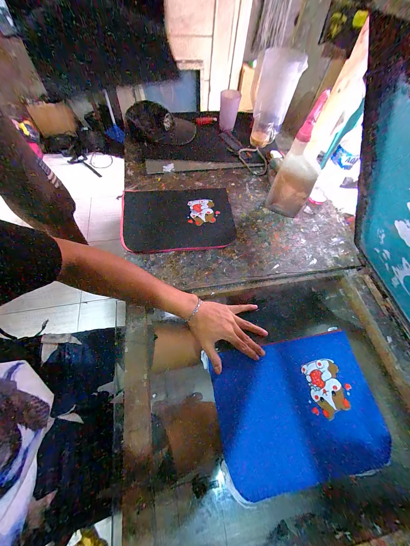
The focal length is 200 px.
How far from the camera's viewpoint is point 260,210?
23.57 inches

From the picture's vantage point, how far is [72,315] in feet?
3.326

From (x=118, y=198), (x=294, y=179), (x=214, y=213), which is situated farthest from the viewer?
(x=118, y=198)

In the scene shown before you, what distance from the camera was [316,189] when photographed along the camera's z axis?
1.974 ft

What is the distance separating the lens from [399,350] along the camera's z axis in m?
0.425

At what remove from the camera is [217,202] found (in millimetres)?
594

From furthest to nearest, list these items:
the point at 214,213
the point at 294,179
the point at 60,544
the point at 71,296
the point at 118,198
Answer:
1. the point at 118,198
2. the point at 71,296
3. the point at 214,213
4. the point at 294,179
5. the point at 60,544

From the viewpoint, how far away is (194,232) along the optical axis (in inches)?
21.77

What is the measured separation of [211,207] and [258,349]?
40.1 cm

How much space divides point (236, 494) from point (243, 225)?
1.801 ft

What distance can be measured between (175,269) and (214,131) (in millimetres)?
657

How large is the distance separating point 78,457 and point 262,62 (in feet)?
3.690

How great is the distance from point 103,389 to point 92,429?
0.210ft

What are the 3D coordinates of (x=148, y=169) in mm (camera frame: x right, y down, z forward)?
(-176, -326, 630)

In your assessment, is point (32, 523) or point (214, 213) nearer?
point (32, 523)

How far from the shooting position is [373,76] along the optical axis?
0.635ft

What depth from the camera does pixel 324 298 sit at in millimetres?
484

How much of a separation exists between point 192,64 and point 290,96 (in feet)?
3.117

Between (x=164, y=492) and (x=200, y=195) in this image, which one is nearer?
(x=164, y=492)

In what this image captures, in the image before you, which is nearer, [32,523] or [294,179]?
[32,523]

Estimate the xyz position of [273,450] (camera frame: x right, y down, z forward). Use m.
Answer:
(0.118, 0.303, 0.344)

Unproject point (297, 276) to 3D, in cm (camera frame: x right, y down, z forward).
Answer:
(23.1, 0.9, 50.5)

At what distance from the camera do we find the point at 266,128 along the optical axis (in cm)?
68.7
